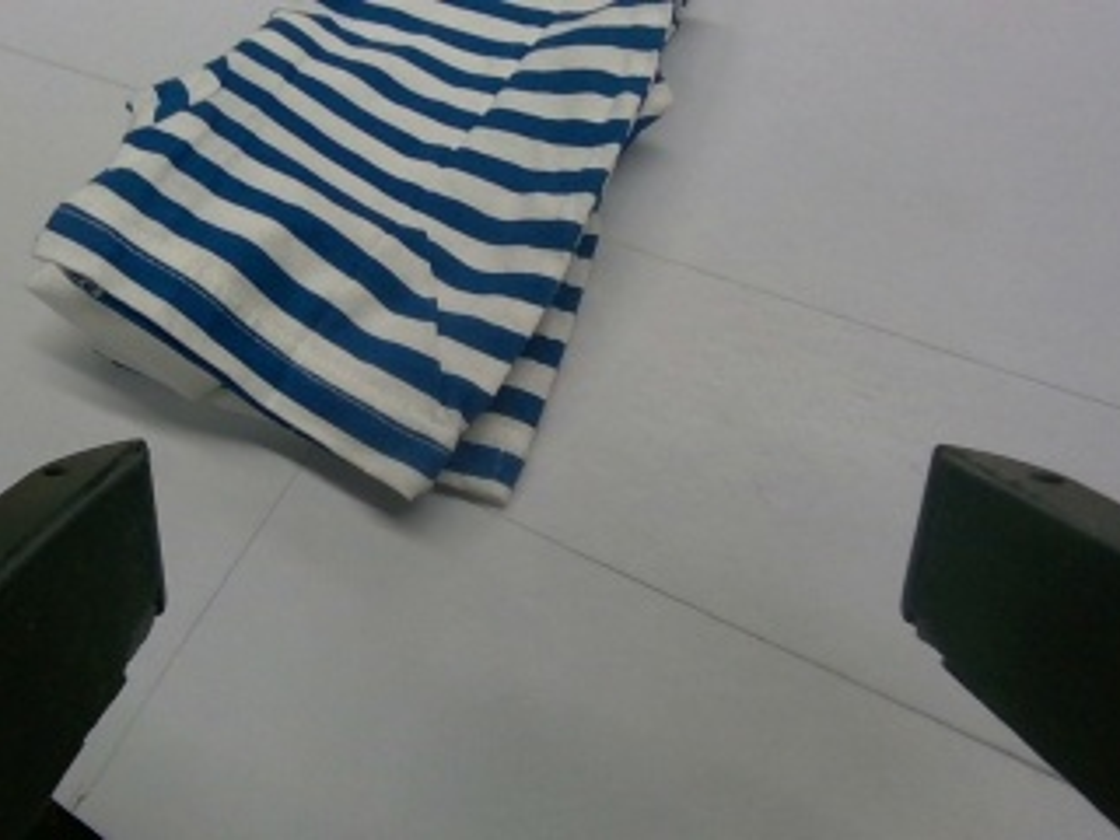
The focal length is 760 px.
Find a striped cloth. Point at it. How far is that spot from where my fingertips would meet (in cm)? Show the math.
Where the fingertips would meet: pixel (517, 463), depth ≈ 11.2 cm
Striped cloth: pixel (316, 253), depth ≈ 20.5 cm
Forward = object depth - fingertip depth = 20.5 - 11.2 = 9.3 cm
Right of the fingertips ≈ -4.7 cm
Down from the fingertips ≈ -5.1 cm
Total distance = √(forward² + right² + down²) = √(9.3² + (-4.7)² + (-5.1)²) = 11.6 cm
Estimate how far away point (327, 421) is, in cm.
19.2
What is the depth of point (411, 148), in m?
0.238
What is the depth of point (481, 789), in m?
0.165
